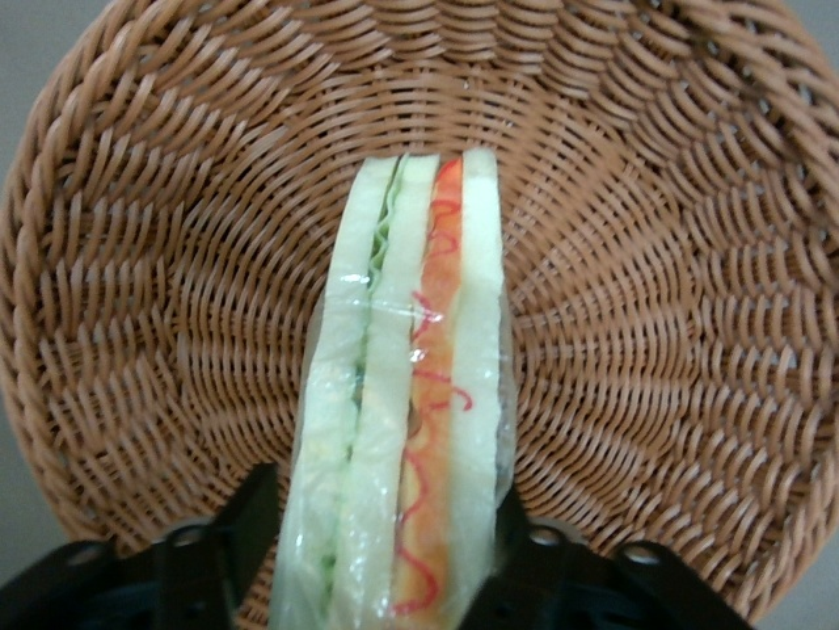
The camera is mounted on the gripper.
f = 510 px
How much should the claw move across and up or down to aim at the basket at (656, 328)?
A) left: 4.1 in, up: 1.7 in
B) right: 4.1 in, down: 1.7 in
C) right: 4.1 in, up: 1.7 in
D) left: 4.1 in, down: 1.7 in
C)

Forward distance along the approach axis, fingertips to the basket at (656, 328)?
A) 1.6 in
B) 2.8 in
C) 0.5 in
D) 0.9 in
A)

